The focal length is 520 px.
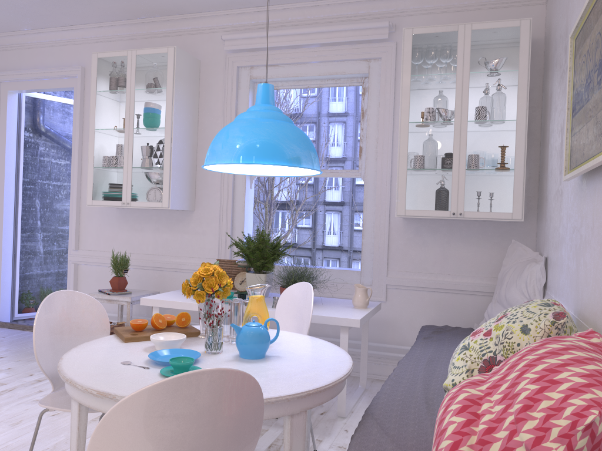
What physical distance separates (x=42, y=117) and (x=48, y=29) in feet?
3.41

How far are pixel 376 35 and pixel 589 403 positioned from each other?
132 inches

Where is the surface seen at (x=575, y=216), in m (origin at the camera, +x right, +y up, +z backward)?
(1.21, 0.04, -2.29)

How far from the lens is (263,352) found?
81.0 inches

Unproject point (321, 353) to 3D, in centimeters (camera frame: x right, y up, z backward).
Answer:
(9, -54, -219)

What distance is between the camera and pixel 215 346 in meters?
2.10

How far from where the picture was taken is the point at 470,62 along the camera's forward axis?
3.46 m

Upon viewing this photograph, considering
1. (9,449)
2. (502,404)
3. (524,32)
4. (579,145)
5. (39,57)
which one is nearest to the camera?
(502,404)

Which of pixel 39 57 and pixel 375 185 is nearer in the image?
pixel 375 185

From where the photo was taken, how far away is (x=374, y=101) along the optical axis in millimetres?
4092

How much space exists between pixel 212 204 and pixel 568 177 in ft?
9.90

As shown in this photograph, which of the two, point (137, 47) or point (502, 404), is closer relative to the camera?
point (502, 404)

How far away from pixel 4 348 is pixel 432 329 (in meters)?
3.54

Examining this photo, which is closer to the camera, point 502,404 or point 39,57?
point 502,404

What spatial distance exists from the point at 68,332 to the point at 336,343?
7.64ft

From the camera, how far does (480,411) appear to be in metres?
1.35

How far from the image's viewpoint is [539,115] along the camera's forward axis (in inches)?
145

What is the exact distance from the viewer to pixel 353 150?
426cm

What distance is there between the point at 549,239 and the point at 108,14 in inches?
158

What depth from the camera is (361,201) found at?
294 inches

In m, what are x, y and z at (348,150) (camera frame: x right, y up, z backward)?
(0.39, 0.61, -4.27)

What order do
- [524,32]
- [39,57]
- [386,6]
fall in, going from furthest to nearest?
[39,57] → [386,6] → [524,32]

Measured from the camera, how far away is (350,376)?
4025 mm
